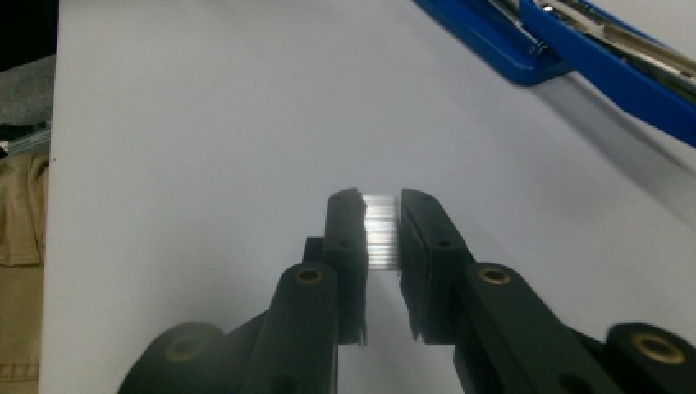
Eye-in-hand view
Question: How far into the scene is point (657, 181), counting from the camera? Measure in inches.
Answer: 6.0 in

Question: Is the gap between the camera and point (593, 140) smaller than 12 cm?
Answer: Nope

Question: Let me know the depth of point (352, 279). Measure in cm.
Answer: 7.7 cm

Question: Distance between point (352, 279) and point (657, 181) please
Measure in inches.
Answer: 6.1 in

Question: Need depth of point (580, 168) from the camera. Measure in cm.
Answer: 16.0 cm

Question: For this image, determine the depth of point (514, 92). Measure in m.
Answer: 0.190 m

